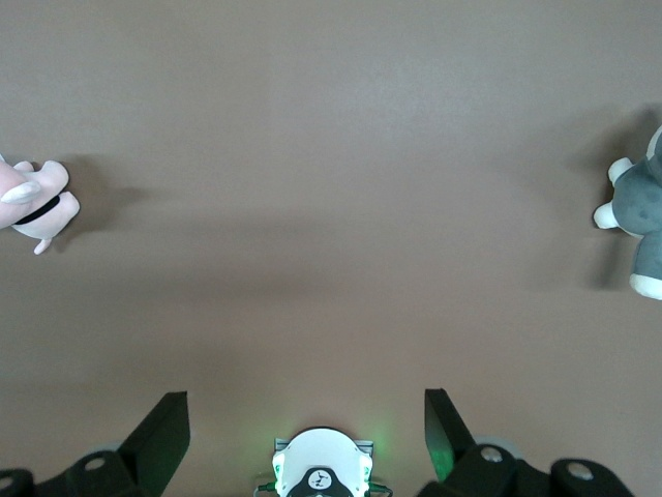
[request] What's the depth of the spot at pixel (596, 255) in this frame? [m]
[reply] 0.657 meters.
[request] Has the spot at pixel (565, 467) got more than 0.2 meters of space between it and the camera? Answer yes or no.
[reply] No.
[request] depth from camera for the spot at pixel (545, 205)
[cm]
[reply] 63.8 centimeters.
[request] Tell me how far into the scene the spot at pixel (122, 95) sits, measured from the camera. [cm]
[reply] 60.3 centimeters.
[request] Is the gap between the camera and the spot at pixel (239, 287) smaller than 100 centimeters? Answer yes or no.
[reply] Yes.
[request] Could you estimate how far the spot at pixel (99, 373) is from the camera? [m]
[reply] 0.719 meters.
